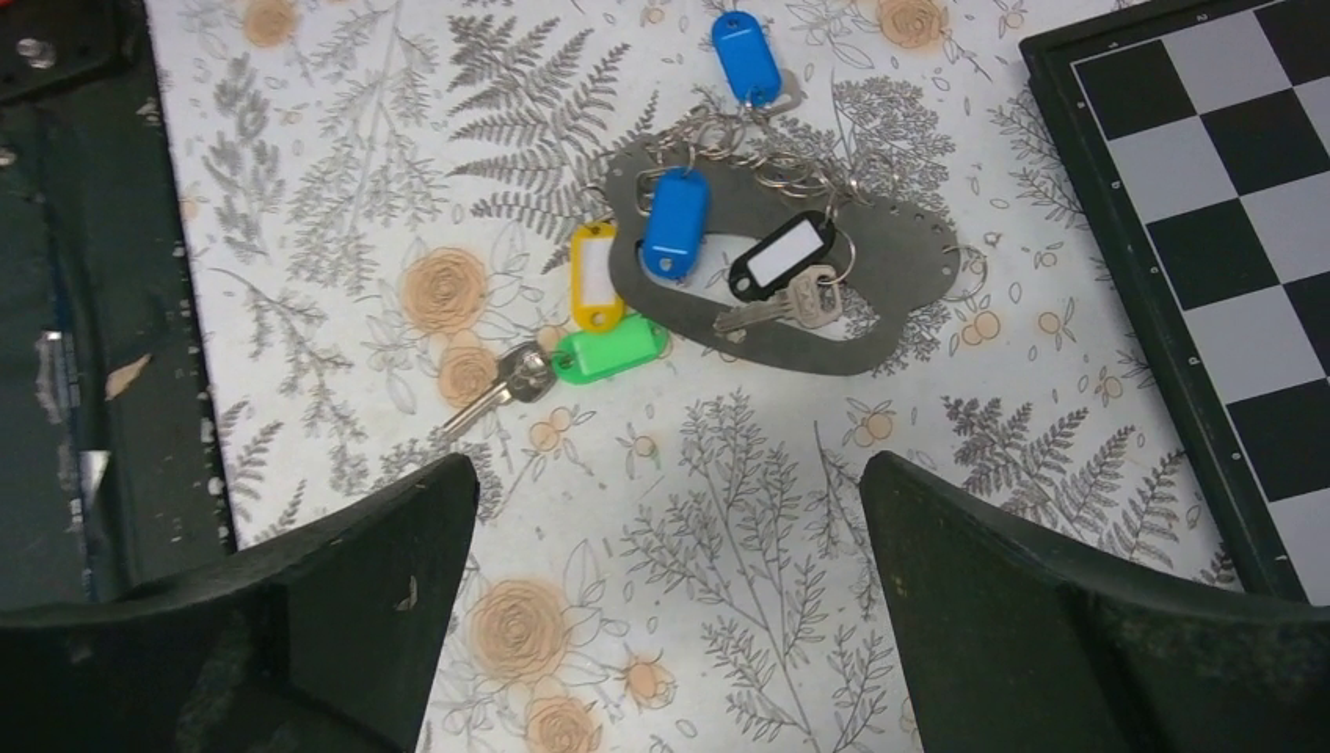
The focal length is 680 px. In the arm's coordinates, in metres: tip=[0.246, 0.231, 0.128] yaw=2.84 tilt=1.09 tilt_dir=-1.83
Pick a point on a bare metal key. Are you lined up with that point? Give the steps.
Bare metal key: at (501, 385)
Spot straight below the gripper: (702, 495)
Error right in the picture ≈ -0.084 m
Error up in the picture ≈ 0.046 m
Picture right, in the arm's axes = (cos(yaw), sin(yaw)) = (cos(2.84), sin(2.84)) = (-0.955, 0.297)
Picture up, in the arm's axes = (-sin(yaw), cos(yaw)) = (-0.297, -0.955)
Move = error right × picture right + error up × picture up = -0.084 × (-0.955, 0.297) + 0.046 × (-0.297, -0.955) = (0.067, -0.069) m
Goal = tip + move = (0.246, 0.231) + (0.067, -0.069) = (0.313, 0.162) m
Distance to move = √(0.067² + (-0.069)²) = 0.096 m
Lined up (within 0.02 m)? 0.096 ≥ 0.02, so no
